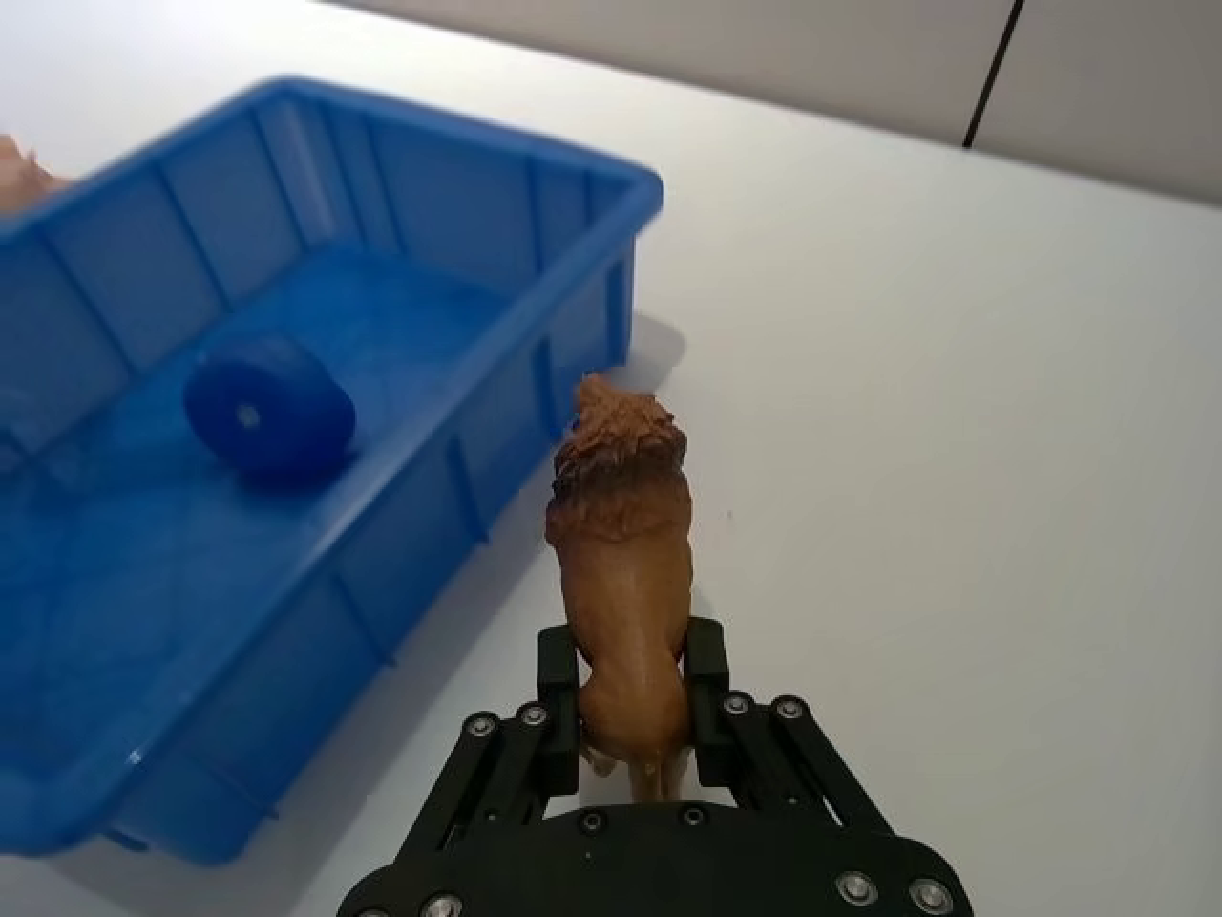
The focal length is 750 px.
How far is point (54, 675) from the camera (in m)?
0.21
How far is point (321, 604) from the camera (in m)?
0.17
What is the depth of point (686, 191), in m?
0.38
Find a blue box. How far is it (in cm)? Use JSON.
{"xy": [575, 191], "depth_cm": 26.5}
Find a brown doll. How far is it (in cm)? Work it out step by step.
Location: (621, 518)
Edges: (618, 386), (618, 761)
Size in the image = 761 - 386 = 375 px
Physical size ~ 8.0 cm
Distance from the camera = focal length * physical size / size in the image = 750 * 8.0 / 375 = 16.0 cm
